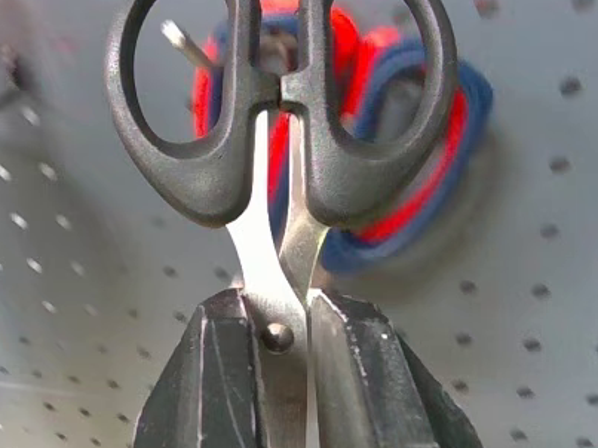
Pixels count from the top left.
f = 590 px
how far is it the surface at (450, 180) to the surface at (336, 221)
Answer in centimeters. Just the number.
9.7
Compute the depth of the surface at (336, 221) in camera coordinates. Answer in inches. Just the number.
3.8
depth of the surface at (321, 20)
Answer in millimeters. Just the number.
102
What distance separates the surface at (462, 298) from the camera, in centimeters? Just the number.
22.2
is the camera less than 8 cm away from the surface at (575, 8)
no
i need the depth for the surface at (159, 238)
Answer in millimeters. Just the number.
238
